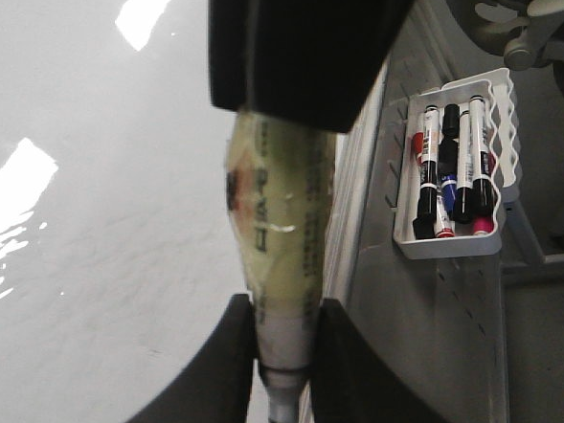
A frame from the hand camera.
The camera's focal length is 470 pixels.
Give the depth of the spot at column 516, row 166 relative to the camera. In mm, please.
519 millimetres
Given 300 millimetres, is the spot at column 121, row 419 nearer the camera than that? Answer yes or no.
yes
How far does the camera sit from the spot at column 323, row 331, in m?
0.098 metres
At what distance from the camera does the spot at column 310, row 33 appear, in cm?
8.0 centimetres
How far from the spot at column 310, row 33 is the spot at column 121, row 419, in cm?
17.3 centimetres
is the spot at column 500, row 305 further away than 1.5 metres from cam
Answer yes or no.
no
